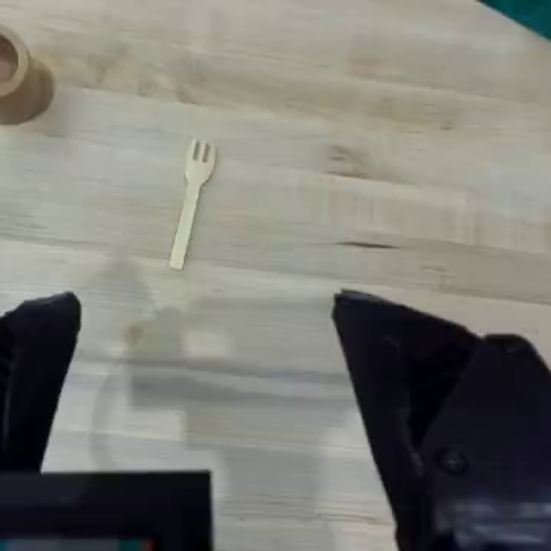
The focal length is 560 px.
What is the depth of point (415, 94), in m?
0.50
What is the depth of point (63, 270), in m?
0.46
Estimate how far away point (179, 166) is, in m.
0.48
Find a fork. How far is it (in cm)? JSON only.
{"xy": [201, 161], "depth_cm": 47.3}
